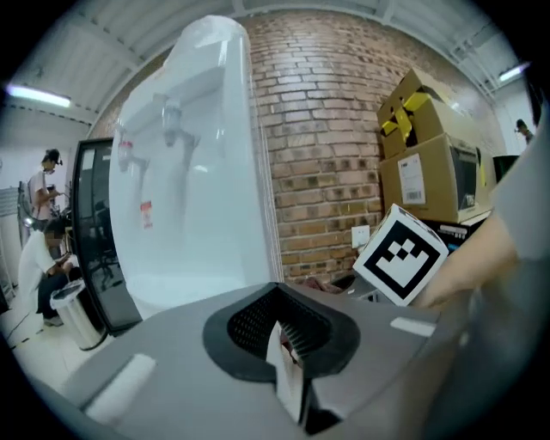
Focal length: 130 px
- how much behind the point at (193, 229) is the point at (334, 121)
I need it in centimetres. Number only.
= 30.3
- how much behind the point at (343, 313) is the point at (164, 211)
I need it in centimetres. Number only.
= 10.2
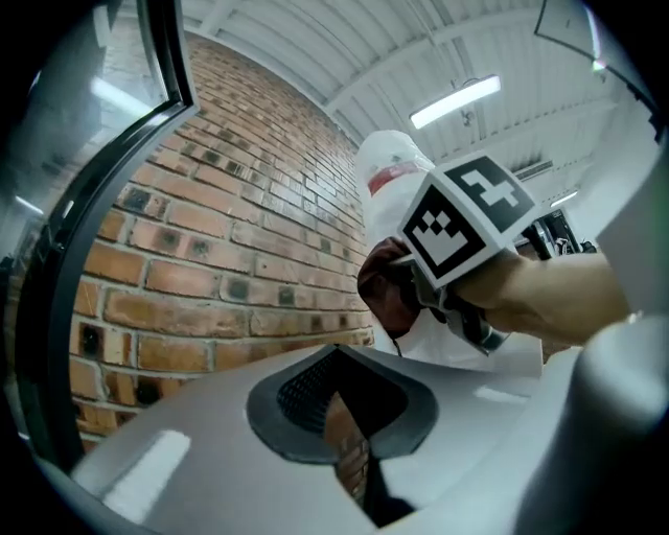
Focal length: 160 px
- how much behind the point at (463, 291) is the point at (267, 255)
I need it in centimetres. Number only.
= 23.3
- how much behind the point at (389, 212) is the point at (303, 133)
I need it in centimetres. Number only.
= 31.1
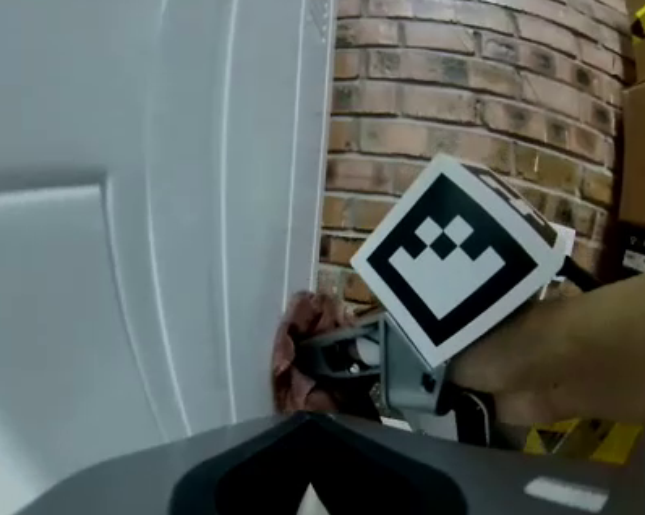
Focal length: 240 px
- how much behind the point at (193, 444) is the point at (392, 394)
I need it in centimetres. Number only.
= 4.3
- how much behind the point at (263, 436) is the point at (436, 136)
I need it in centimetres. Number only.
= 27.1
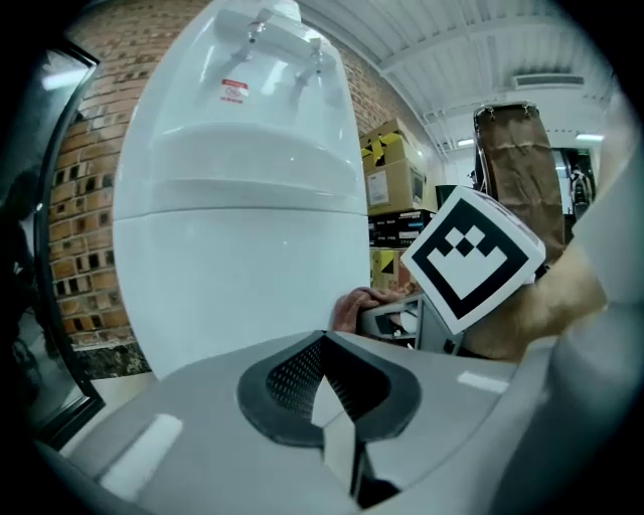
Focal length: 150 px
- how much behind the point at (368, 335) is the point at (444, 165)
I need it in centimetres. Number only.
= 296.6
- how much behind the point at (305, 363) is the point at (253, 281)
I need it in centimetres. Number only.
= 4.4
